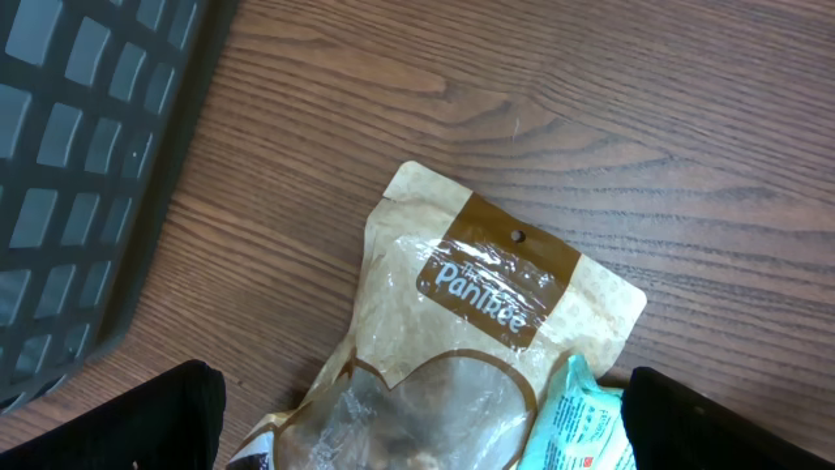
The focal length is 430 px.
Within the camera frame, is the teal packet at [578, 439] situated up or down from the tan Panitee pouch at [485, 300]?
Down
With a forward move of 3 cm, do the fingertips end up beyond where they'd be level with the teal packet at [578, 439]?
No
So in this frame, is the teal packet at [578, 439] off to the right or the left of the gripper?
Right
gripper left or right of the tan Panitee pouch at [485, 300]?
Left
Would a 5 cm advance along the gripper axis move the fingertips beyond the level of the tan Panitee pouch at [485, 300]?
No
